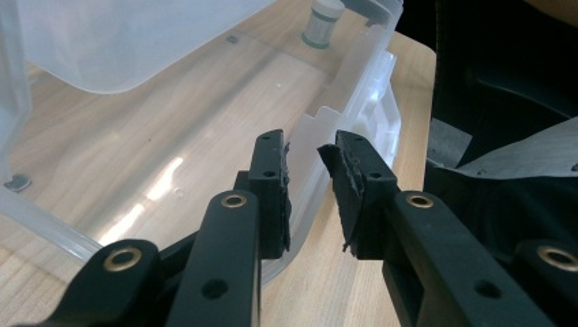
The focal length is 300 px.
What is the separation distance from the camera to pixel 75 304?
0.163ft

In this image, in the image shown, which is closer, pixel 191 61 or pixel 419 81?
pixel 191 61

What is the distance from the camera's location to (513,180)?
0.323 meters

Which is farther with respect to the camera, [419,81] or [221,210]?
[419,81]

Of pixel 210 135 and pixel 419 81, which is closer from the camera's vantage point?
pixel 210 135

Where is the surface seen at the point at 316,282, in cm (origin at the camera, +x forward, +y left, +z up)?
(18.8, -1.8, -7.6)

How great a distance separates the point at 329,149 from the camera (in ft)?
0.375

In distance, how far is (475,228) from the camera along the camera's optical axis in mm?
296

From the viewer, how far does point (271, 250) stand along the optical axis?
0.088 meters

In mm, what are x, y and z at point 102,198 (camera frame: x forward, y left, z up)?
(184, 116, -22)

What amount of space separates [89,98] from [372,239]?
0.243 m

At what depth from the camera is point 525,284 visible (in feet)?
0.198

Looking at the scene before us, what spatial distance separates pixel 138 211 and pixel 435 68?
459mm

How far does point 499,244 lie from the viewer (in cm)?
26.4

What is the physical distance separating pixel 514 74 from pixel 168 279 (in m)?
0.506

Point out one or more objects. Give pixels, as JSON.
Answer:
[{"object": "side wall", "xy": [310, 146]}]

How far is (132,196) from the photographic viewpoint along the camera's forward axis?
0.621ft

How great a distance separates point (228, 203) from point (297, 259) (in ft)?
0.426
